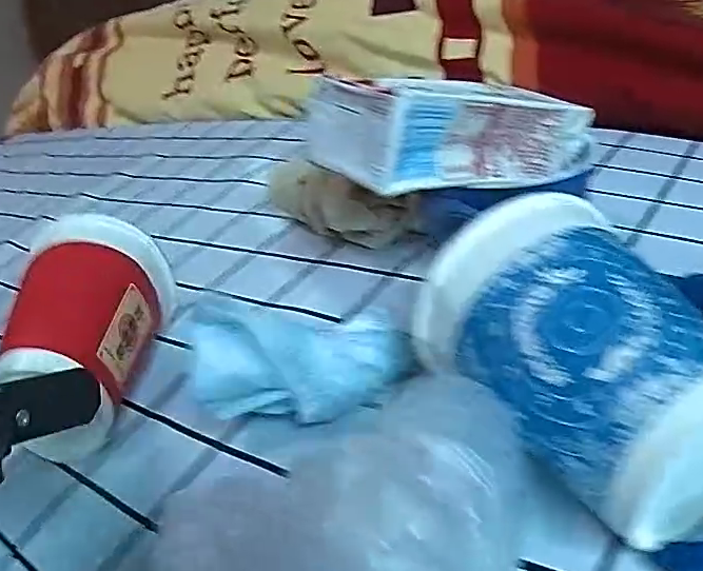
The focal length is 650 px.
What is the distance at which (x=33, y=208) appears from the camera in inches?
21.60

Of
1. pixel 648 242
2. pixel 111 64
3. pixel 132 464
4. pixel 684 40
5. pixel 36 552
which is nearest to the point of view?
pixel 36 552

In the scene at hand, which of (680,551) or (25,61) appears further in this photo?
(25,61)

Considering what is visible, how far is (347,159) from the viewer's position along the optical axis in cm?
22.2

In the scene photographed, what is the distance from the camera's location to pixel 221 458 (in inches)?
8.44

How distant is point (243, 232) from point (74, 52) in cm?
68.7

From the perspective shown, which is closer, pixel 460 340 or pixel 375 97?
pixel 460 340

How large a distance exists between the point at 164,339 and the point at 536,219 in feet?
0.62

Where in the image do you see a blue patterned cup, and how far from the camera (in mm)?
[601,382], 132 mm

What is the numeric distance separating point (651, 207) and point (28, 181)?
0.61 meters

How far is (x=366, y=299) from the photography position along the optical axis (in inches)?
11.05

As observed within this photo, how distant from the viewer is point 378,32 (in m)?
0.53

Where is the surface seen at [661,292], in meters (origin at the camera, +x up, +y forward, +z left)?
(0.000, 0.145, -0.075)

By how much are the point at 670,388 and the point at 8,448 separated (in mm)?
161

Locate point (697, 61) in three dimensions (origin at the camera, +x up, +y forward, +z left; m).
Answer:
(0.168, 0.387, -0.224)

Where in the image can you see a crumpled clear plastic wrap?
[359,540]

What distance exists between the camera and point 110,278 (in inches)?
9.02

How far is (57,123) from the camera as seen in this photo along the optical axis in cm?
85.1

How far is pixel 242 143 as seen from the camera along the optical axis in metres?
0.53
